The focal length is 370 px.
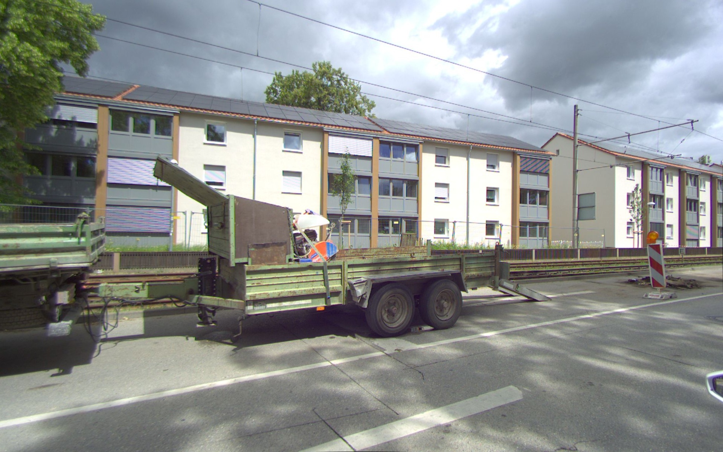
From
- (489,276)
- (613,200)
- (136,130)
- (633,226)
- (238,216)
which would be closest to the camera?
(238,216)

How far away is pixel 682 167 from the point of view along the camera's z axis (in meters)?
38.8

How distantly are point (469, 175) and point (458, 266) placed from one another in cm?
2424

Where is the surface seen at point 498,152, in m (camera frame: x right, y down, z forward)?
(10.92, -5.93, 30.08)

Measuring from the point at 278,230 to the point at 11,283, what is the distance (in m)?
2.83

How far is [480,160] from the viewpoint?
96.7 feet

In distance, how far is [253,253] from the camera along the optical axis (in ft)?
15.1

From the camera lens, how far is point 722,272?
1346 cm

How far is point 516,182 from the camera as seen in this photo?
30.1 m

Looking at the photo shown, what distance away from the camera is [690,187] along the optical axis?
39895 millimetres

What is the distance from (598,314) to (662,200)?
4135 centimetres

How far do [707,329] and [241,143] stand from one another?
2261 centimetres

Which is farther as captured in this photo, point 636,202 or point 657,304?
point 636,202

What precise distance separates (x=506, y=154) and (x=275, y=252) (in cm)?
2934

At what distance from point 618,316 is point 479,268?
2.53 m

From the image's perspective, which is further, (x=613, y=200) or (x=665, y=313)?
(x=613, y=200)

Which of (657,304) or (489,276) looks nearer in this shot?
(489,276)

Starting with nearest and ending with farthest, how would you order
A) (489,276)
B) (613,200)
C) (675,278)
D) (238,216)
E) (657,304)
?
(238,216)
(489,276)
(657,304)
(675,278)
(613,200)

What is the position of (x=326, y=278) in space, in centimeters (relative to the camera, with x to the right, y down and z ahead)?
(-52, 65, 504)

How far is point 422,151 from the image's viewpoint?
27.6 m

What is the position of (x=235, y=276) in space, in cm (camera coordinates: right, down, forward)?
(-168, 60, 486)

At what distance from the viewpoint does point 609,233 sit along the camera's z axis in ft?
112

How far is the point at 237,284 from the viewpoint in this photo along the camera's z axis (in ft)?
15.6
